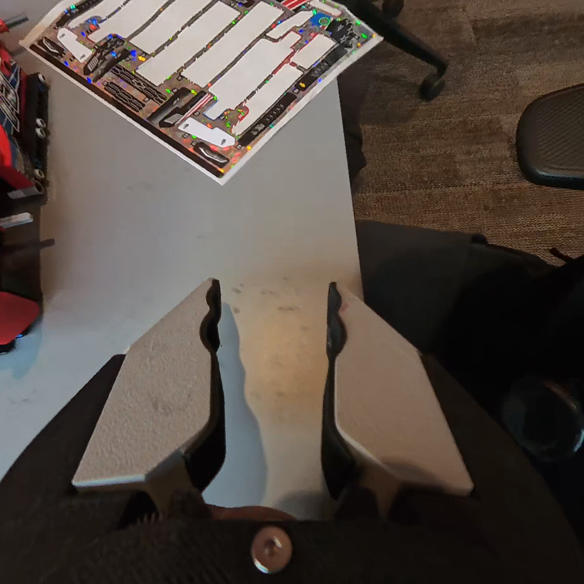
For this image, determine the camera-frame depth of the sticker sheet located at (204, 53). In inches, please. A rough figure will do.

I'd estimate 9 inches.

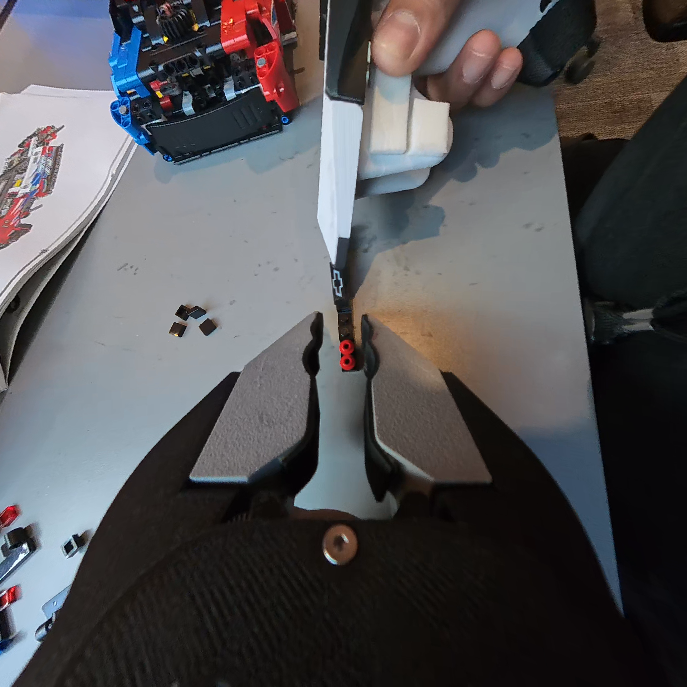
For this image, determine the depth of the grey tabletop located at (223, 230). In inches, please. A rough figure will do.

I'd estimate 8 inches.

